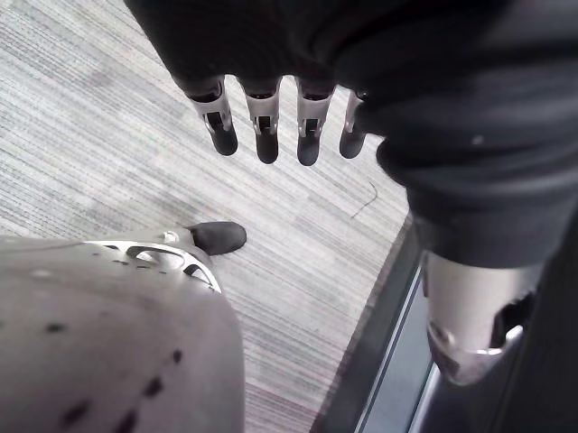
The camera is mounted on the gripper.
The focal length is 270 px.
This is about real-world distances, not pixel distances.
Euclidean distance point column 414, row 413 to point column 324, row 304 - 27 centimeters
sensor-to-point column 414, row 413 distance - 54 centimeters
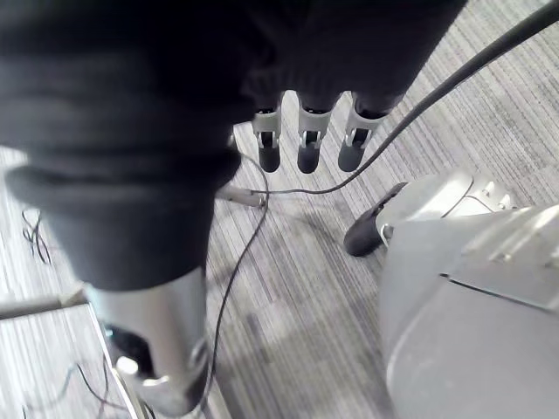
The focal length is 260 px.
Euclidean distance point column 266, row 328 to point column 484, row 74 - 72 centimeters
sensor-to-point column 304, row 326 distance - 61 centimeters
